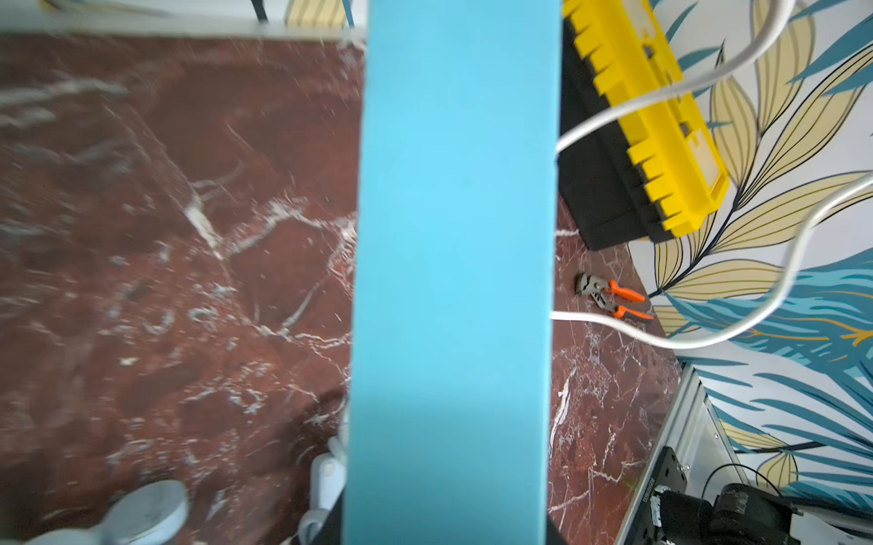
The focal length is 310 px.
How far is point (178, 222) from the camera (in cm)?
24.3
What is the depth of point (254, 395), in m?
0.243
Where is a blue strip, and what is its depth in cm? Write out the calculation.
Pixel: (459, 133)
Edges: (356, 269), (553, 276)
Apparent span = sqrt((553 - 356)^2 + (276 - 269)^2) = 197 px
Physical span ≈ 3.0 cm
Depth = focal length * physical span / apparent span = 310 * 3.0 / 197 = 4.7 cm
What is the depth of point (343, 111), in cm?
34.9
